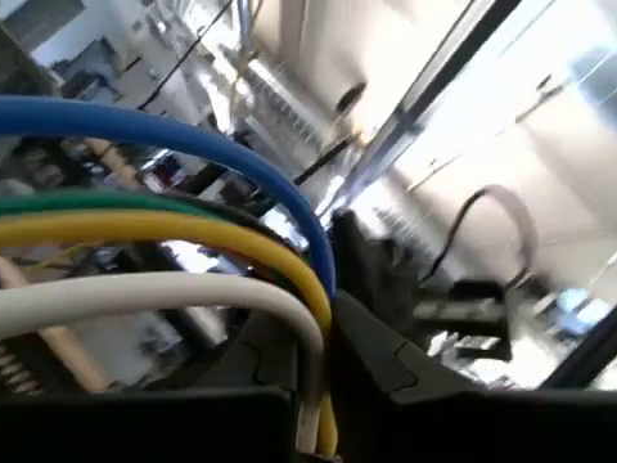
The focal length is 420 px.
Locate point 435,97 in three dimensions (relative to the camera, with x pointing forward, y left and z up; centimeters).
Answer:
(187.3, -54.7, 58.6)

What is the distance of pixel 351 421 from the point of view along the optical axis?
0.242ft

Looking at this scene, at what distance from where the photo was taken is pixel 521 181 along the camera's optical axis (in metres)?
3.069

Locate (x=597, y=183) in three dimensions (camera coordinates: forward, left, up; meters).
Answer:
(2.603, -1.697, 0.284)

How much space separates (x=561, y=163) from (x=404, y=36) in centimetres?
128.1

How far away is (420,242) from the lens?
13.879 feet

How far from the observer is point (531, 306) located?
3733 mm

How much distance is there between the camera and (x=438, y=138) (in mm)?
3416

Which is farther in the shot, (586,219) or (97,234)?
(586,219)

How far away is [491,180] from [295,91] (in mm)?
2100

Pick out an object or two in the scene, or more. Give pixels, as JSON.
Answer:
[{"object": "cables", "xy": [115, 225]}]

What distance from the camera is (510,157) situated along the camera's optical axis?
297.5cm

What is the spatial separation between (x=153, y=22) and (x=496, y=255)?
13.783 ft

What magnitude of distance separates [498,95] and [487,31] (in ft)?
4.526

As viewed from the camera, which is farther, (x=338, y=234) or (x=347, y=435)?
(x=338, y=234)

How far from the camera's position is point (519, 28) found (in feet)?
4.480

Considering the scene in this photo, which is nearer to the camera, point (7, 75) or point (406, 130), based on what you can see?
point (7, 75)

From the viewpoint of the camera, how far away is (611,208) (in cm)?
266.3
